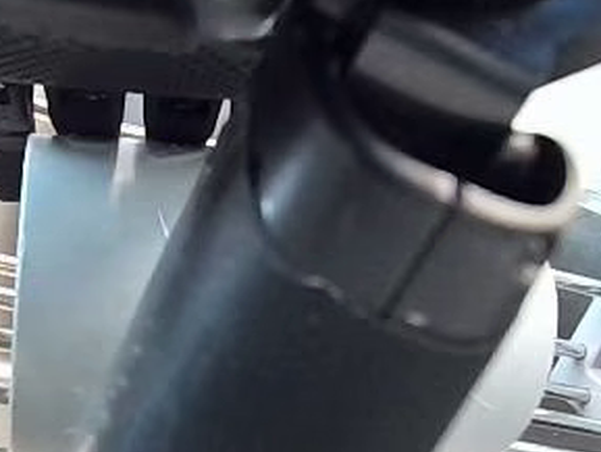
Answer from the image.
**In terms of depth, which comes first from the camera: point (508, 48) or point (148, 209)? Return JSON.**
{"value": "point (508, 48)"}

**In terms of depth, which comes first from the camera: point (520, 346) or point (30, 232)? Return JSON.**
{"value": "point (30, 232)"}

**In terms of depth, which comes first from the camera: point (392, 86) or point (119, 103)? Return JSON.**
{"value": "point (392, 86)"}

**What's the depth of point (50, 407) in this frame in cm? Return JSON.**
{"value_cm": 10.0}

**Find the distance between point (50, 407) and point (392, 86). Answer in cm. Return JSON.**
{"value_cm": 7.8}

